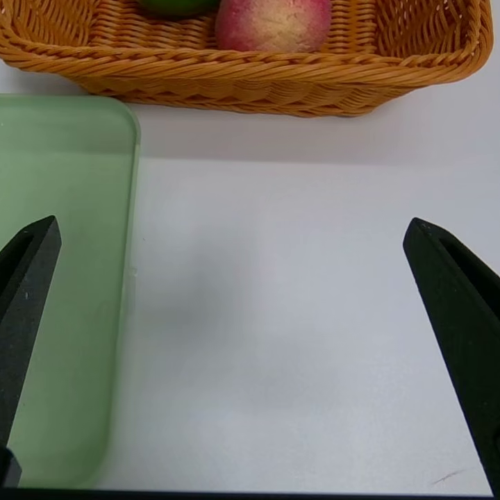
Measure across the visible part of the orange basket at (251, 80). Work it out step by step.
Real span ≈ 28.3 cm
Edge pixels: (1, 58), (487, 58)
Apparent span = 487 − 1 = 486 px
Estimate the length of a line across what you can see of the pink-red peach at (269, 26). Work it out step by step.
Real span ≈ 7.4 cm
Edge pixels: (216, 26), (329, 26)
Apparent span = 329 − 216 = 113 px
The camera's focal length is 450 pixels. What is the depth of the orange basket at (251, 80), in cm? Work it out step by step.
Depth = focal length × real span / apparent span = 450 × 28.3 / 486 = 26.2 cm
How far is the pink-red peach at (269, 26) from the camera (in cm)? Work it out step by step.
Depth = focal length × real span / apparent span = 450 × 7.4 / 113 = 29.5 cm
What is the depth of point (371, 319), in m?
0.299
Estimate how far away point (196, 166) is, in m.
0.343
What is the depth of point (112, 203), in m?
0.330
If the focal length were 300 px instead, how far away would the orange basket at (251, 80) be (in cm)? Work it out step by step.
Depth = focal length × real span / apparent span = 300 × 28.3 / 486 = 17.5 cm
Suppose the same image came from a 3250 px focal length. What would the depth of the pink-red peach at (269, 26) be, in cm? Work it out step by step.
Depth = focal length × real span / apparent span = 3250 × 7.4 / 113 = 212.8 cm
